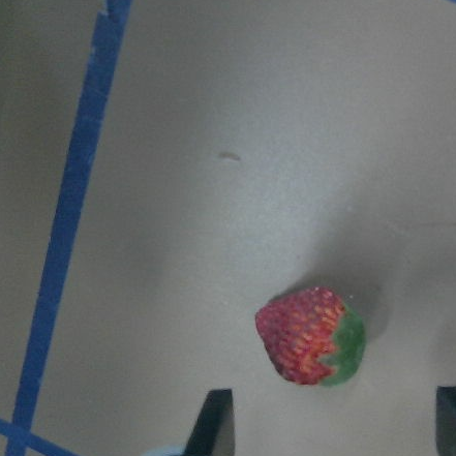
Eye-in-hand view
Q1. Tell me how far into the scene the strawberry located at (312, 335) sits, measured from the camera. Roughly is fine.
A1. about 6 inches

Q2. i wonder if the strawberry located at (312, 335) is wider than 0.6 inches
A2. yep

